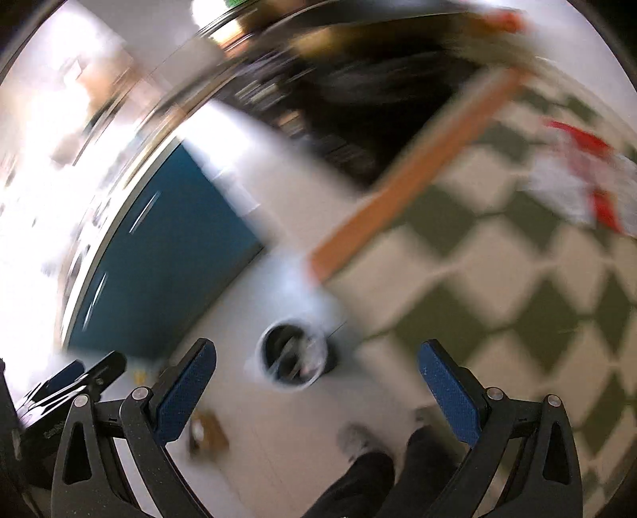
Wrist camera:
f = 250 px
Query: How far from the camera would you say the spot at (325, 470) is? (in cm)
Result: The camera is 78 cm from the spot at (325, 470).
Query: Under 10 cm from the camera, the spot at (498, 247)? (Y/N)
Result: N
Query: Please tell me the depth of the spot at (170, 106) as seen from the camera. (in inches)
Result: Maybe 23 in.
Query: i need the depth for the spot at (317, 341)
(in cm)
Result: The spot at (317, 341) sits about 76 cm away.
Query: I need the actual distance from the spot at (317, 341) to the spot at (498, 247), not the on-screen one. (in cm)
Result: ~64 cm
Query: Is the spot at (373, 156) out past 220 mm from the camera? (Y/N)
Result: Y
